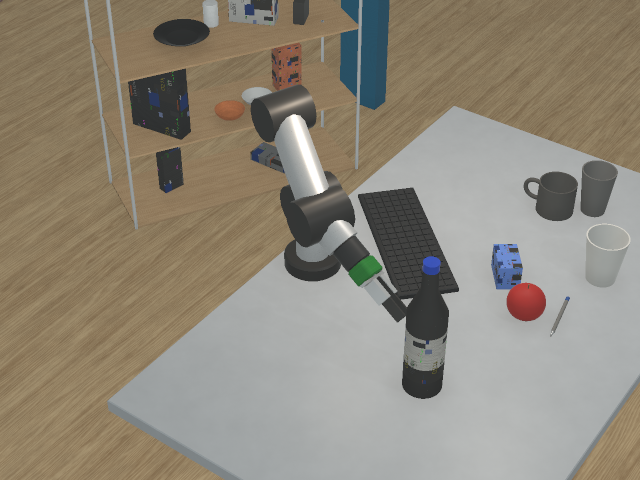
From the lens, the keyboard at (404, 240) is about 2.5 m away.
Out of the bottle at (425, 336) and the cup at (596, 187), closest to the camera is the bottle.
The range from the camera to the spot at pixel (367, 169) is 4.3 m.
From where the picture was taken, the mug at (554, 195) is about 2.5 m away.
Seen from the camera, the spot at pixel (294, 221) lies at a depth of 2.2 m.
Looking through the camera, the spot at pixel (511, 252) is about 2.4 m away.
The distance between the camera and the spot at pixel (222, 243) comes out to 4.0 m.
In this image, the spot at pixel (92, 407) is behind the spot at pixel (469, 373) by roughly 1.2 m.
